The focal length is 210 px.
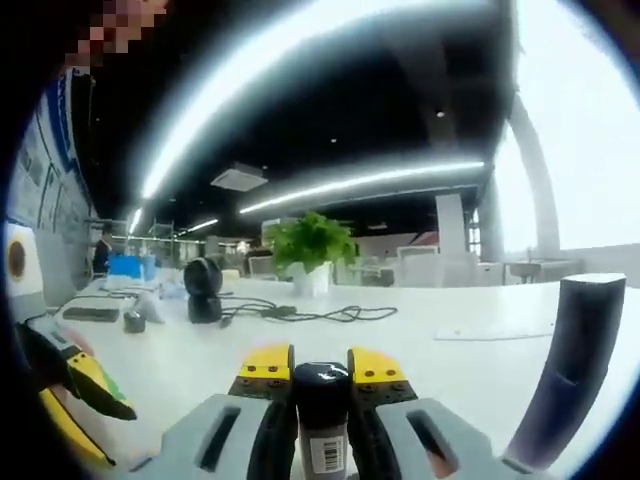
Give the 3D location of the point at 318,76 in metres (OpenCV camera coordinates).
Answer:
(-0.118, -1.757, 1.685)

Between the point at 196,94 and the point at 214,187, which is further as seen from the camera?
the point at 214,187

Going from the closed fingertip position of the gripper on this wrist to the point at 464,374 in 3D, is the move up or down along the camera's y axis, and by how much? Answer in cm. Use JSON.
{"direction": "down", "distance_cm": 8.9}

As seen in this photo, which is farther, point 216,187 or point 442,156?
point 216,187

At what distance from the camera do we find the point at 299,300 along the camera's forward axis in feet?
2.228

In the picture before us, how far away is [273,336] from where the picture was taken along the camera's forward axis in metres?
0.339

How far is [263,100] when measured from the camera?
1.970 meters

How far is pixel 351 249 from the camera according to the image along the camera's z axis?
2.503 feet

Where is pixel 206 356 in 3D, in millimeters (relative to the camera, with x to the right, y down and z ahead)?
(-171, 154, 228)

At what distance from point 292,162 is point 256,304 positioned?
3.224 m

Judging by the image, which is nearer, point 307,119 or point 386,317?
point 386,317

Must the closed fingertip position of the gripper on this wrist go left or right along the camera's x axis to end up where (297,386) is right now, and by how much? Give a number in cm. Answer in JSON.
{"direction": "left", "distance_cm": 2.5}

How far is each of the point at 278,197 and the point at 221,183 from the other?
1321 millimetres

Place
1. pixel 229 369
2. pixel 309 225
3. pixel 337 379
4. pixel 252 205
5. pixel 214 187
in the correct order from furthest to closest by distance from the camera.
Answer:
1. pixel 252 205
2. pixel 214 187
3. pixel 309 225
4. pixel 229 369
5. pixel 337 379

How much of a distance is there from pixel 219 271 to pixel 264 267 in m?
3.161

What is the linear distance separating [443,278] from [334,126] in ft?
7.783

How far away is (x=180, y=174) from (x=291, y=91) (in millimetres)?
2798

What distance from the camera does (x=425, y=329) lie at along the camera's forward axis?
34.3cm

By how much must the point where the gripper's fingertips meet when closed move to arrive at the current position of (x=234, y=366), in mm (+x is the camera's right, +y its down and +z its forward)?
(-131, 97, 89)

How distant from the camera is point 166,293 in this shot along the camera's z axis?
0.506 m

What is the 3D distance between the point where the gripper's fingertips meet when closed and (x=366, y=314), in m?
0.387

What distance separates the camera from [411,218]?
15.263 feet

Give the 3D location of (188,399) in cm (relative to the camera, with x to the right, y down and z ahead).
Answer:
(-13.5, 14.7, 12.7)

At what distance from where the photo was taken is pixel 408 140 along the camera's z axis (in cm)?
272.6

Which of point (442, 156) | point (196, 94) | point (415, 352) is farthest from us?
point (442, 156)

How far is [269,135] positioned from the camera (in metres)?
2.643

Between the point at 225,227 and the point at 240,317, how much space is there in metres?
5.168
